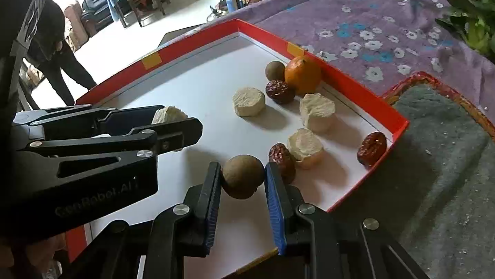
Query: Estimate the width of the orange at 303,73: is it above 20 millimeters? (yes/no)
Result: yes
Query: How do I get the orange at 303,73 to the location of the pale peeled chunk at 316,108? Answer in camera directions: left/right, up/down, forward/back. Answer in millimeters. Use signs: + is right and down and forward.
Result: (5, 30, -18)
